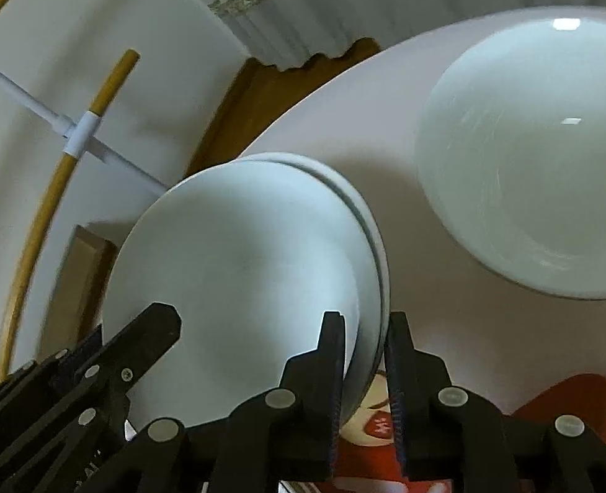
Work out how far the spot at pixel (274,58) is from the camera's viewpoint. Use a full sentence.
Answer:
From where the picture was taken, the spot at pixel (274,58) is about 136.6 centimetres away.
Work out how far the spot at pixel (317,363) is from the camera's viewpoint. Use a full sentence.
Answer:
From where the picture was taken, the spot at pixel (317,363) is about 9.2 centimetres away.
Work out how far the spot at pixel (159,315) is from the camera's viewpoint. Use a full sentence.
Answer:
From where the picture was taken, the spot at pixel (159,315) is about 15.2 centimetres away.
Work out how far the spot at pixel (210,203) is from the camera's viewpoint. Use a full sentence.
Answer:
From where the picture was taken, the spot at pixel (210,203) is about 15.9 centimetres away.
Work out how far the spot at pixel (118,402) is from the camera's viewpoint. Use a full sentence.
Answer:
From where the picture was taken, the spot at pixel (118,402) is about 11.4 centimetres away.
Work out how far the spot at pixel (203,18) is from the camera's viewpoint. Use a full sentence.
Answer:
From where the picture was taken, the spot at pixel (203,18) is about 132.8 centimetres away.
